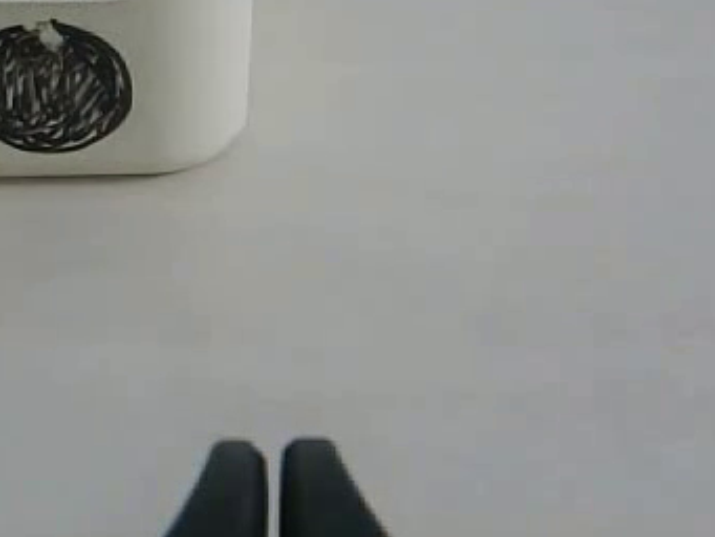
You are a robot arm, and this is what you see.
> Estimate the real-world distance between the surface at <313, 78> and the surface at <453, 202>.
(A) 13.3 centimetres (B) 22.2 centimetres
A
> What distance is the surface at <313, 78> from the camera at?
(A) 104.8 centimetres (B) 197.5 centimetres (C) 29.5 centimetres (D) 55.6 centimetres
D
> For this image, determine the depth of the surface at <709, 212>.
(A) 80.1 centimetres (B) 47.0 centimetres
B
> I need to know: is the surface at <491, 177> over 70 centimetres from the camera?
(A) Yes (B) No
B
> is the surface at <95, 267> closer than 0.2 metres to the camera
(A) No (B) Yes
A
